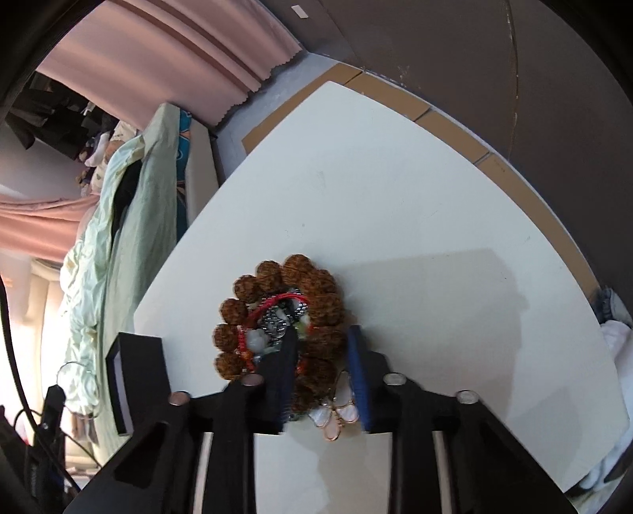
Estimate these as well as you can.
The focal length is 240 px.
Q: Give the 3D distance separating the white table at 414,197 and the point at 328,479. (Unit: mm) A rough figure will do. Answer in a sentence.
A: Measured in 3D, the distance from the white table at 414,197 to the point at 328,479 is 176 mm.
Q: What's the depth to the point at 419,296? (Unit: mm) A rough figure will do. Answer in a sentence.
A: The picture puts the point at 419,296 at a depth of 112 mm.
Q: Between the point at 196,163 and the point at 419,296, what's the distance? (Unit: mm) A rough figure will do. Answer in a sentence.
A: In the real scene, the point at 196,163 and the point at 419,296 are separated by 1039 mm, point to point.
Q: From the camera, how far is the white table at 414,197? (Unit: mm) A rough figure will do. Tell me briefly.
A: The depth of the white table at 414,197 is 123 mm.
